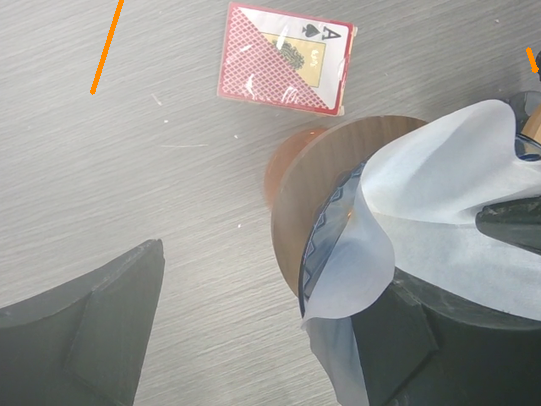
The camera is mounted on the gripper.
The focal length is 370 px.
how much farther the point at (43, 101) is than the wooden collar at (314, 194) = 4.4 in.
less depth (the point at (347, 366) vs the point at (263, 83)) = The point at (347, 366).
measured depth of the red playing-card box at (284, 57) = 10.4 in.
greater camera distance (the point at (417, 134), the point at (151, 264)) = The point at (151, 264).
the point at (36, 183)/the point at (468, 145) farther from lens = The point at (36, 183).
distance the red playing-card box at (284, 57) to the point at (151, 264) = 7.5 in.
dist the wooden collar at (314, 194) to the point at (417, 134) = 2.3 in.
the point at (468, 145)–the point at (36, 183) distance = 11.8 in.
